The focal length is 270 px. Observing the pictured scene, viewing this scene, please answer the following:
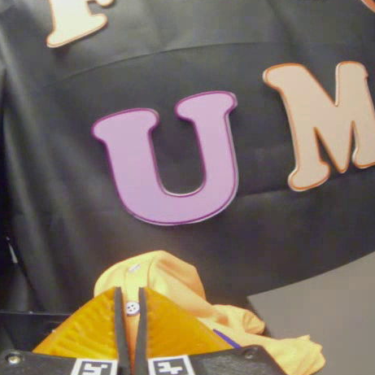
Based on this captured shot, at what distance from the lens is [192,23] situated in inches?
20.54

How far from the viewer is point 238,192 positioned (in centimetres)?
56.4

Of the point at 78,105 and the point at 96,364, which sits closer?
the point at 96,364

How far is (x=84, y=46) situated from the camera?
0.514 metres

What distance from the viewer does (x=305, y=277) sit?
1.937 ft

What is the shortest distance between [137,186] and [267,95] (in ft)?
1.197

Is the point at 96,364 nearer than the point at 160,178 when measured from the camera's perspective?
Yes

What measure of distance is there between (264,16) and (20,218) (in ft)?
2.686

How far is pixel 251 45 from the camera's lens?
531 millimetres

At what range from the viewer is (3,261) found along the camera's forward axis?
0.442 m

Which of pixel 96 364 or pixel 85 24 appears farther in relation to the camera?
pixel 85 24

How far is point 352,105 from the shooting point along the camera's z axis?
53.9cm

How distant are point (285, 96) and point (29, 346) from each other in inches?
29.01

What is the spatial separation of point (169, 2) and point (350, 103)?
52.8 cm

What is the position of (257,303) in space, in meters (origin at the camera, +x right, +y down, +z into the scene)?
(0.102, 0.178, 0.324)

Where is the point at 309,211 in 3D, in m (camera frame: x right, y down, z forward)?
(0.284, 0.063, 0.570)

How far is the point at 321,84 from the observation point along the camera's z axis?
1.747ft
